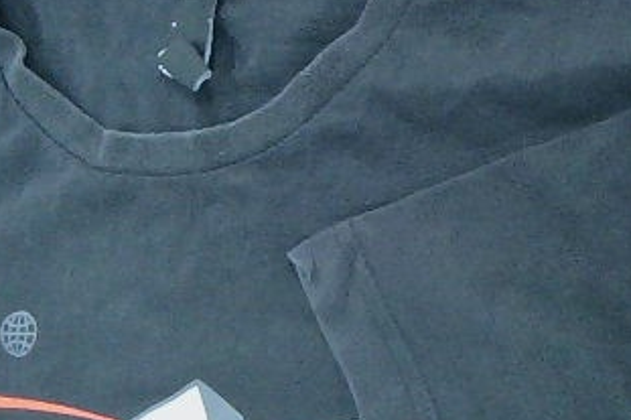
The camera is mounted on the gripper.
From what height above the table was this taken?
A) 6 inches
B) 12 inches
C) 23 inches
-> B)
